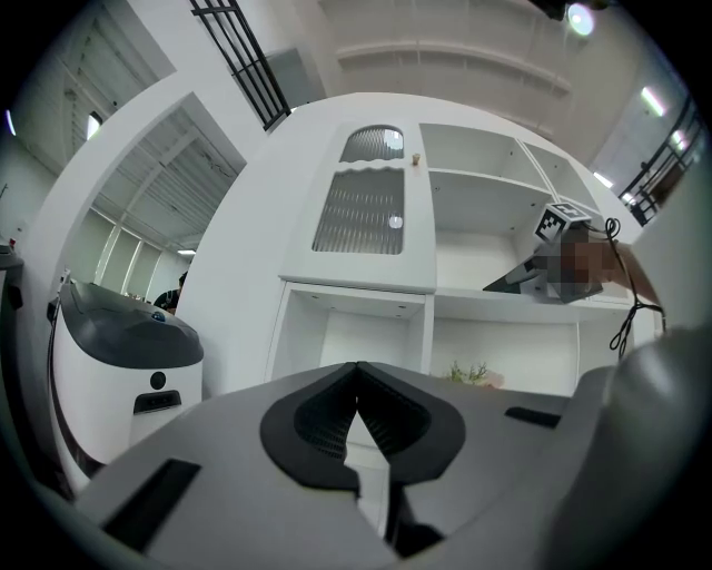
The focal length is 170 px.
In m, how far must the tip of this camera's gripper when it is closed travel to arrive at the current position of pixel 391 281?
0.178

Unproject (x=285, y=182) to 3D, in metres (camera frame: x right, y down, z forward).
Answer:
(-0.396, -0.585, 0.844)

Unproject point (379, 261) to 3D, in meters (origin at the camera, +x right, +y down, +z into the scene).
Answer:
(0.045, -0.038, 0.286)

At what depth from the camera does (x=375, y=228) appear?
31.3 centimetres

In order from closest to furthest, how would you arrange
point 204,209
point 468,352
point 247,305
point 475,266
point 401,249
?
point 401,249 < point 468,352 < point 475,266 < point 247,305 < point 204,209

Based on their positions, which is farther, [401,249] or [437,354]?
[437,354]

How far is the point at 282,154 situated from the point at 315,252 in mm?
1216

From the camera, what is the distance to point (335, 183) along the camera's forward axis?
1.259 feet

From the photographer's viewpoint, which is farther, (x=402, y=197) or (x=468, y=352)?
(x=468, y=352)

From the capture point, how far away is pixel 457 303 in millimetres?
296

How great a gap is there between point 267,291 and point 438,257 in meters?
0.649

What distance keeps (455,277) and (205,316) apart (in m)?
1.110

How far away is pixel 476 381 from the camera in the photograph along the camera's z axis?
9.65 inches

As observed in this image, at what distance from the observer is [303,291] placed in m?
0.319

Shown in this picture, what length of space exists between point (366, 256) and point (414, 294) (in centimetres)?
10.5

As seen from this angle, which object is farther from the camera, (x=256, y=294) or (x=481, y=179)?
(x=256, y=294)

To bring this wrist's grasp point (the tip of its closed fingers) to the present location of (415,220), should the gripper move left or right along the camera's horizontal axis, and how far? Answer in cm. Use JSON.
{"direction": "right", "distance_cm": 10.8}

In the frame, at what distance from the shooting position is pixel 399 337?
470 mm

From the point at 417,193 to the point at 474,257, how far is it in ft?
1.142

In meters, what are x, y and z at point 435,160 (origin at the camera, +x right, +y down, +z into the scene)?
(0.340, -0.511, 0.569)

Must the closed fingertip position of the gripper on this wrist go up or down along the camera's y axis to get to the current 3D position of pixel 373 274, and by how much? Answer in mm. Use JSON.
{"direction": "up", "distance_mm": 68}

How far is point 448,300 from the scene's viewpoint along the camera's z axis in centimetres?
28.1

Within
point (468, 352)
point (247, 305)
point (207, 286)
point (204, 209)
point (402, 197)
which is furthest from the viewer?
point (204, 209)

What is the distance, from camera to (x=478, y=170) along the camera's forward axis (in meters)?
0.548

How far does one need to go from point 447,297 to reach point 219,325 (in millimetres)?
874

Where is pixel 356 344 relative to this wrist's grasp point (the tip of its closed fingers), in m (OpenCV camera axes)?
(-0.001, 0.133, 0.380)

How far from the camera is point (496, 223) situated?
17.56 inches
